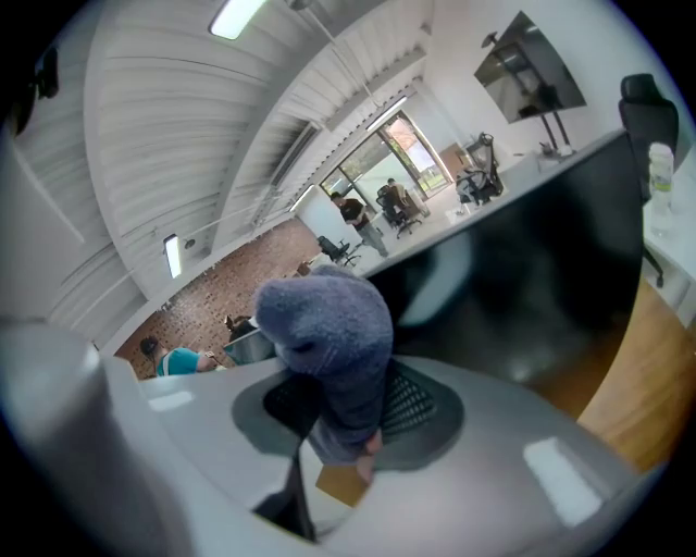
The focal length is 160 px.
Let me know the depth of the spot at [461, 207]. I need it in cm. 247.3 cm
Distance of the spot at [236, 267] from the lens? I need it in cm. 347.6 cm
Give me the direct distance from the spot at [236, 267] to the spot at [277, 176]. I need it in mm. 2285 mm
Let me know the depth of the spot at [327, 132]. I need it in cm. 227.4 cm
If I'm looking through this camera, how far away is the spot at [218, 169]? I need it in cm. 164.1 cm
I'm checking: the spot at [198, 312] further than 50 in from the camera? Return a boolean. true
